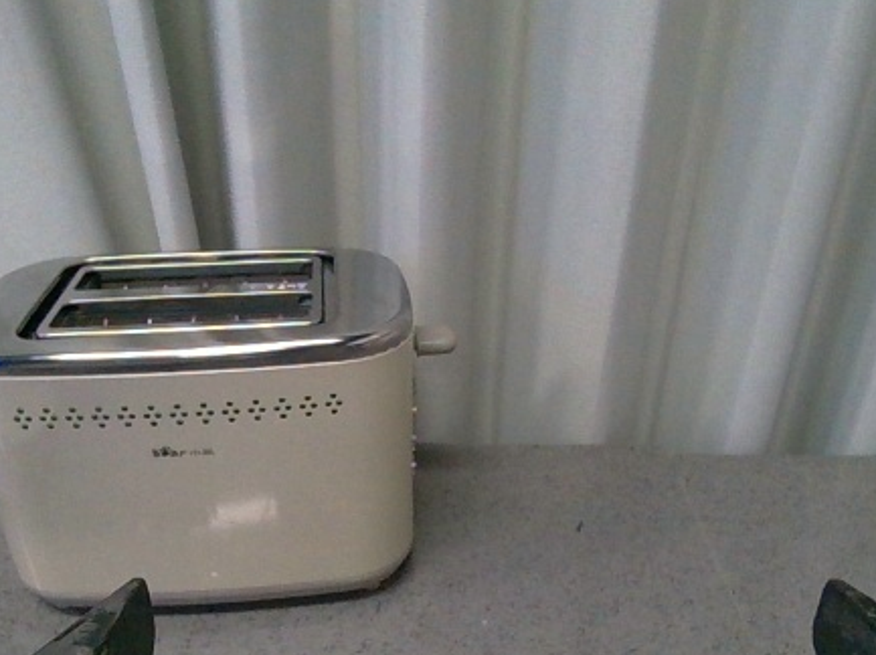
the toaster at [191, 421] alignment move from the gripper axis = left 11.9 cm, down 14.2 cm
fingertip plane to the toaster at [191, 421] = 28.9 cm
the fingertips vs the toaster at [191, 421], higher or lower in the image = lower
